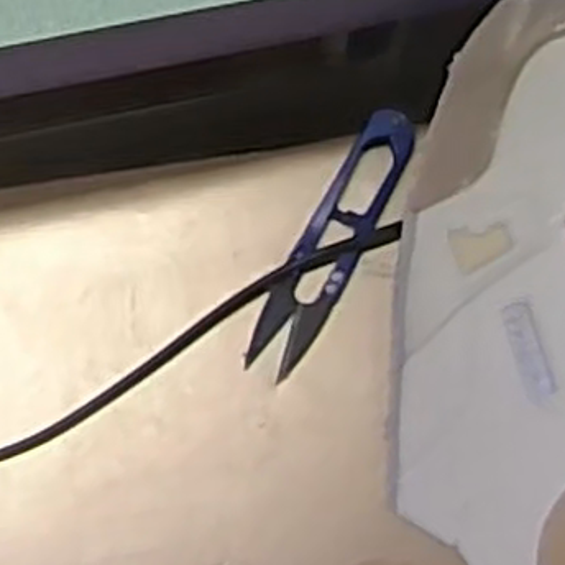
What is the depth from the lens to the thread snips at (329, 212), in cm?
38.4
